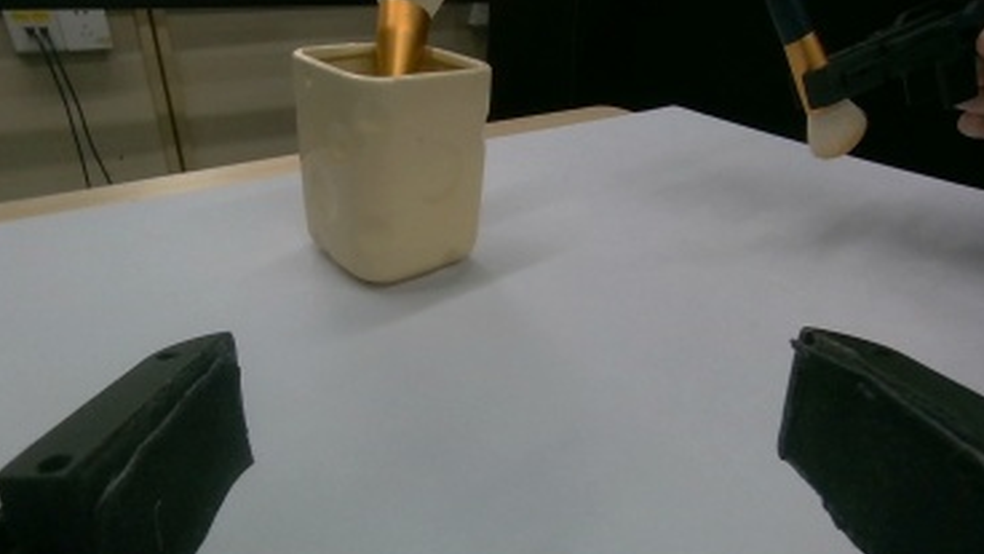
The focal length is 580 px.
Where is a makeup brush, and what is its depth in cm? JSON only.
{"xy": [835, 121], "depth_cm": 34.8}
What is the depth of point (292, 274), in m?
0.322
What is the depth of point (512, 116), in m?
1.492
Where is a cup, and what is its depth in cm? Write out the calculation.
Position in the image: (389, 129)
Edge pixels: (391, 78), (391, 282)
Size in pixels = 282 - 78 = 204 px
True size ≈ 10.1 cm
Distance from the camera = focal length · true size / size in pixels = 580 · 10.1 / 204 = 28.7 cm
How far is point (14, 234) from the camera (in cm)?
34.4
